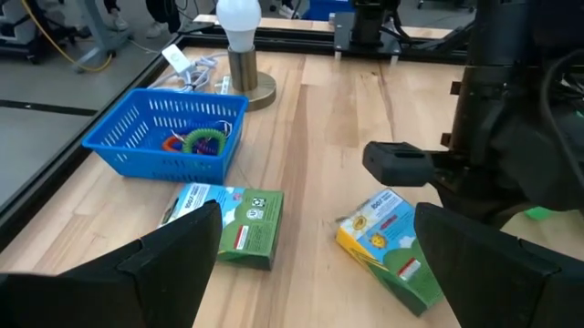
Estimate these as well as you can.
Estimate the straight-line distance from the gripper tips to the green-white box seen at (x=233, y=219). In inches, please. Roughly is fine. 7 inches
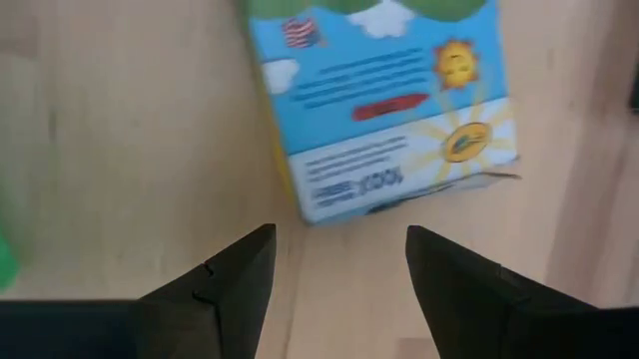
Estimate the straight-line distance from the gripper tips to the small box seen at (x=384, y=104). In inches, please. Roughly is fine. 2 inches
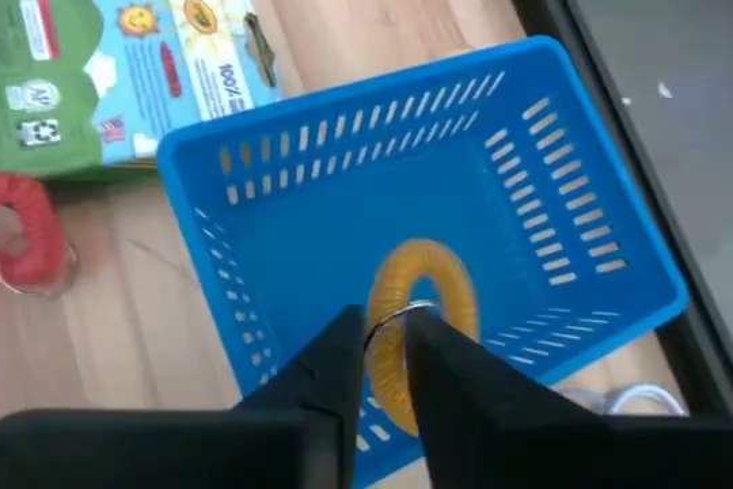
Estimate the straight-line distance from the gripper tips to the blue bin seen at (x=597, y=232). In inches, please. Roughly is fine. 4 inches
